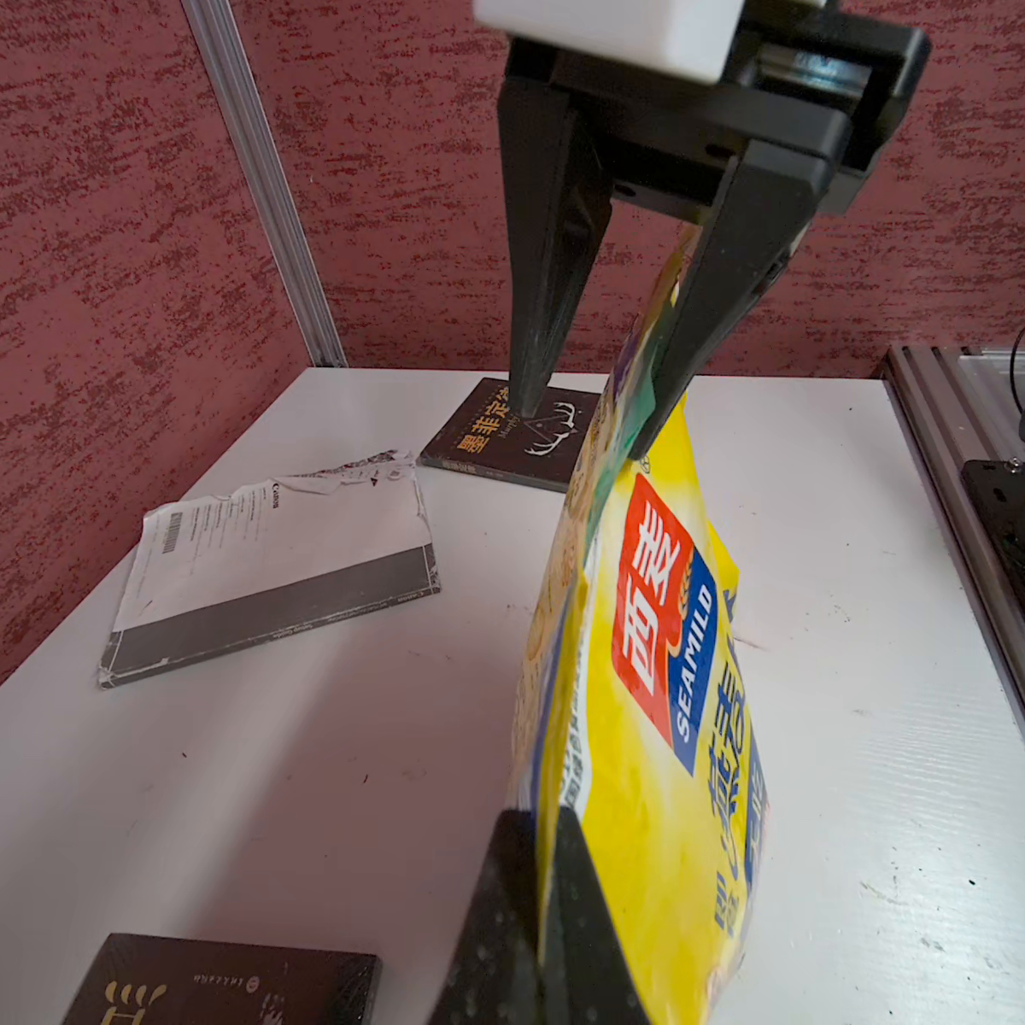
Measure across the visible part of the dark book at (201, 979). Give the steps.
Real size ≈ 15.0 cm
Edge pixels: (84, 979), (377, 979)
Size in the image = 377 − 84 = 293 px
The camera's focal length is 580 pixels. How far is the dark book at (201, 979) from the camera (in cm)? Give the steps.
Depth = focal length × real size / size in the image = 580 × 15.0 / 293 = 29.7 cm
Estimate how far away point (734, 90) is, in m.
0.134
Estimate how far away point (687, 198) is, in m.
0.179
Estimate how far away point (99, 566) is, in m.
0.536
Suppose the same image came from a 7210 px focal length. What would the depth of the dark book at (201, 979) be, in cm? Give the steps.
Depth = focal length × real size / size in the image = 7210 × 15.0 / 293 = 369.1 cm
